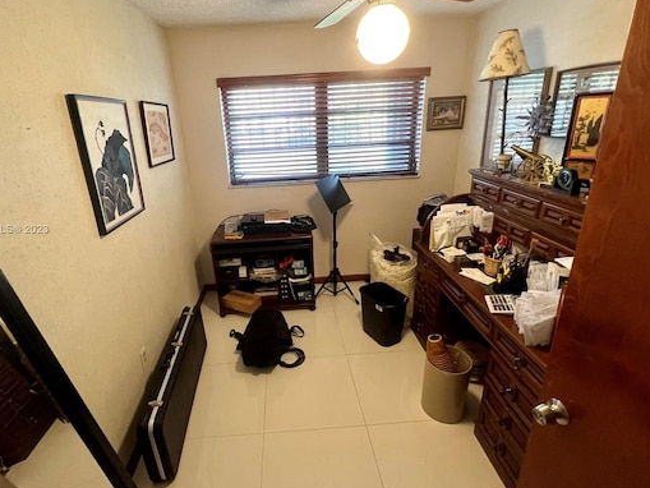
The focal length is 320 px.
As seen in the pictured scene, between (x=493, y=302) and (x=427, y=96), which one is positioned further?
(x=427, y=96)

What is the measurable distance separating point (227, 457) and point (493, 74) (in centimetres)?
260

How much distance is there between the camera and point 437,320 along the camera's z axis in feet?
7.51

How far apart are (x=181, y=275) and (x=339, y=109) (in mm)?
1971

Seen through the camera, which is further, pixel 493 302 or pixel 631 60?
pixel 493 302

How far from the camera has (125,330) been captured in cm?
157

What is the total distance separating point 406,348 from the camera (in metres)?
2.51

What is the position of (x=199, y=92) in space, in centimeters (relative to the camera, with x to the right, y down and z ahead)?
(-109, -130, 259)

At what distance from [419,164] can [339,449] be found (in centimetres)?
238

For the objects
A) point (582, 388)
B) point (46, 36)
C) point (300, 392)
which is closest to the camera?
point (582, 388)

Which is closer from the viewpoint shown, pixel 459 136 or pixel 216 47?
pixel 216 47

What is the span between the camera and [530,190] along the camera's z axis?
1.82m

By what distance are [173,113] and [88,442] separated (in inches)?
91.1

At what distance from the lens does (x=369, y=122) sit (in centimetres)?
291

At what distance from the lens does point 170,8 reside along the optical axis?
1928 millimetres

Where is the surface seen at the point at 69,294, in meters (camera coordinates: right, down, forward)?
(-0.99, 0.19, 1.15)

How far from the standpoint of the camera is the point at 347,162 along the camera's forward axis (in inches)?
119

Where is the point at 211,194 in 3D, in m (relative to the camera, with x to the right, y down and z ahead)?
(-1.10, -0.47, 2.92)

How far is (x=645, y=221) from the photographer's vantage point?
61cm

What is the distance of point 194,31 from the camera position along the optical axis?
2.41 metres

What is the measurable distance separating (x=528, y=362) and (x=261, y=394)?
148cm

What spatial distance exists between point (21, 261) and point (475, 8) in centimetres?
316

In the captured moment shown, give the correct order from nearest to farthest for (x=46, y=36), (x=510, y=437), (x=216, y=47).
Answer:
(x=46, y=36), (x=510, y=437), (x=216, y=47)
